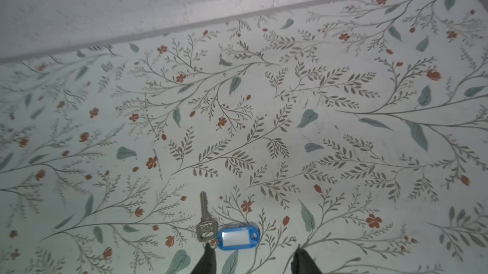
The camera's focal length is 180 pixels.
Q: Say the blue tag slides left. Does it end up farther from the gripper? (Y/N)
A: Y
Q: left or right: gripper position relative to the metal key in the image?
A: right
